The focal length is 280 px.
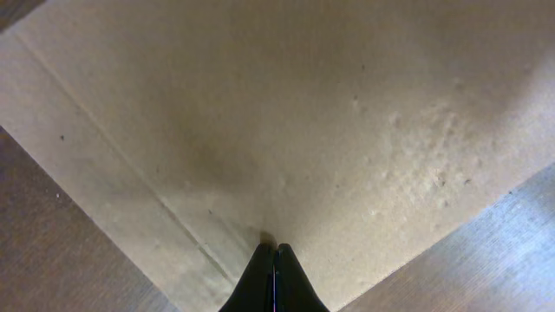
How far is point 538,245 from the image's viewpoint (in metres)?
0.24

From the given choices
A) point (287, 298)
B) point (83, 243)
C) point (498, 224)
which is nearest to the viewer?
point (287, 298)

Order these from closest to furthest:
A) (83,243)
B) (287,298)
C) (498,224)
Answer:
(287,298), (83,243), (498,224)

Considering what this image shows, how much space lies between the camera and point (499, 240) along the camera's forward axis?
0.763ft

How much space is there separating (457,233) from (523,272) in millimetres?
80

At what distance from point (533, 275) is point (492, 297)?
4.1cm

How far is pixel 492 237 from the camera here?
23.1 centimetres

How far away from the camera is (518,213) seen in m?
0.23

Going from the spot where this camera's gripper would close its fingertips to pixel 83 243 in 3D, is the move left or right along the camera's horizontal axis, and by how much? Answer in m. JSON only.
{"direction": "left", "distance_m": 0.133}

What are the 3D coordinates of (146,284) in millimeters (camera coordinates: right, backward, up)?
(-96, -203, -93)

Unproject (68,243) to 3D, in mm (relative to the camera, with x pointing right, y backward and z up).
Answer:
(-143, -191, -59)

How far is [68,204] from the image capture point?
0.610 feet

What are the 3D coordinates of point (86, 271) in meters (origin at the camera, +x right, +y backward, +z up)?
(-0.135, -0.196, -0.081)

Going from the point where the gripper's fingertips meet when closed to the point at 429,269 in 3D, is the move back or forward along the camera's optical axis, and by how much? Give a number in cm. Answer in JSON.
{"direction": "forward", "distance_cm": 13.4}

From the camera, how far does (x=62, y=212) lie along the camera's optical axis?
0.612ft

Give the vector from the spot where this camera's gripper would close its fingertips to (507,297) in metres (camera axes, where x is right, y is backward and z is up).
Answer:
(0.203, -0.150, -0.090)

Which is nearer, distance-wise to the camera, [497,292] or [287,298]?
[287,298]

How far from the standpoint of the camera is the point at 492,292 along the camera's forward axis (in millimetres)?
242

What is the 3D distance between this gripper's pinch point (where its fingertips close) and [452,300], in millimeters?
226

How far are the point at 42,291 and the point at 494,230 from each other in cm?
34.8

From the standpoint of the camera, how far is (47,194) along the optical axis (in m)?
0.18

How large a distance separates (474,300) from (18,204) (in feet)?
1.18

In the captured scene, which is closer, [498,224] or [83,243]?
[83,243]

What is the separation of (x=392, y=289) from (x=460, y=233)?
0.236 feet

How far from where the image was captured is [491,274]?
0.782 feet

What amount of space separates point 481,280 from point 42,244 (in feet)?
1.12
